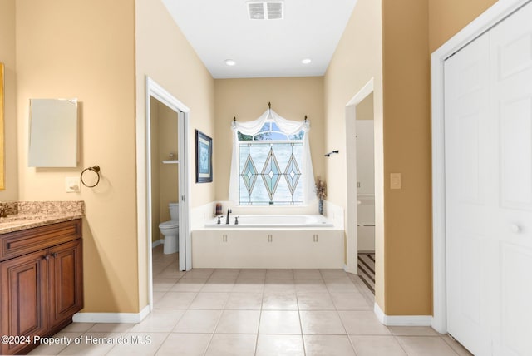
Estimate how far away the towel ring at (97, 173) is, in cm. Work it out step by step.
Edges: (90, 166), (90, 188)
Physical size ≈ 17.4 cm
Size in pixels = 188 - 166 = 22 px
Focal length ≈ 290 px
Distance from the camera = focal length × physical size / size in pixels = 290 × 17.4 / 22 = 229.4 cm
